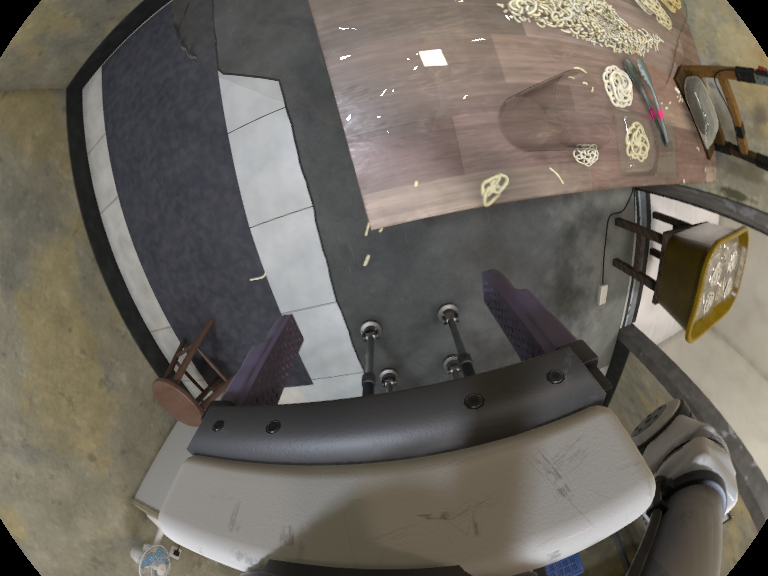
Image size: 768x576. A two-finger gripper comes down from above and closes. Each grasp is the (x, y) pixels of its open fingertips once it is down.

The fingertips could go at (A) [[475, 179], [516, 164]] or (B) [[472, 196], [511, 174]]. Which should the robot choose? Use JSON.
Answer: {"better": "B", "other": "slips"}

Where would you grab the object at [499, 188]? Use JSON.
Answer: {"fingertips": [[485, 171], [500, 207]]}

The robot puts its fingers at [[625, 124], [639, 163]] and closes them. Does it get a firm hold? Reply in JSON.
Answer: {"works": true}

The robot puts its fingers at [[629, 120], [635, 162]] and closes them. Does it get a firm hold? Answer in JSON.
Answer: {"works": true}

